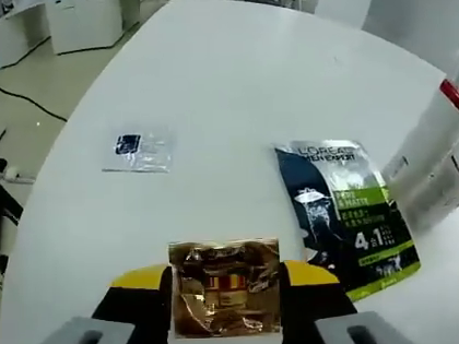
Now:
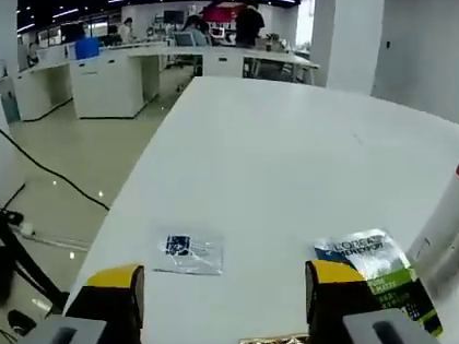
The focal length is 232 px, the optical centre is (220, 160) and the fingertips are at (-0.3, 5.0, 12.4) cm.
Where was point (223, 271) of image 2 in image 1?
[171, 168]
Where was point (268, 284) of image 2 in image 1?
[219, 183]
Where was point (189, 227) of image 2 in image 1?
[142, 126]
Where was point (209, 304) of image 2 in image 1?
[153, 203]
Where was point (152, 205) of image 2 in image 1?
[108, 110]
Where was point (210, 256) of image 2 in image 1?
[159, 153]
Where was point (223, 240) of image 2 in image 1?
[174, 137]
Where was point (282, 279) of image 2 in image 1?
[235, 178]
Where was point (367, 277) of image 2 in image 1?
[335, 188]
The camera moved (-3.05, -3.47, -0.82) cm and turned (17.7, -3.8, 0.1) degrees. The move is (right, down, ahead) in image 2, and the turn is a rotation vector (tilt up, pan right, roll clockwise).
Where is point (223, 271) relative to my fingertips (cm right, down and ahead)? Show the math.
Match in image 1: (171, 168)
Lens distortion: large, but it has little effect on this depth
With the camera's turn undone = (171, 168) rotated by (-17.7, 3.8, -0.1) degrees = (185, 242)
Shift in x = 185 - 223 = -38 px
Pixels from centre = 185 - 220 = -35 px
Depth = (focal length * move right - pixels from centre * move ahead) / shift = (232 * (-3.05) - (-35) * (-0.82)) / (-38) = (-707.6 - 28.7) / (-38) = -736.3 / (-38) = 19.4 cm
Right of the camera ≈ 0.3 cm
Down from the camera ≈ 10.1 cm
Offset = (right, down, depth) - fingertips = (0.3, 10.1, 19.4) - (-0.3, 5.0, 12.4) = (0.6, 5.1, 7.0) cm
Is that point where the fingertips would close? no
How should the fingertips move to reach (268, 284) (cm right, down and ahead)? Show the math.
Match in image 1: (219, 183)
Lens distortion: too large to triangulate
Estimated depth ≈ 18.0 cm
Right of the camera ≈ 4.3 cm
Down from the camera ≈ 10.9 cm
Offset = (right, down, depth) - fingertips = (4.3, 10.9, 18.0) - (-0.3, 5.0, 12.4) = (4.6, 5.9, 5.6) cm
Is that point where the fingertips would close? no
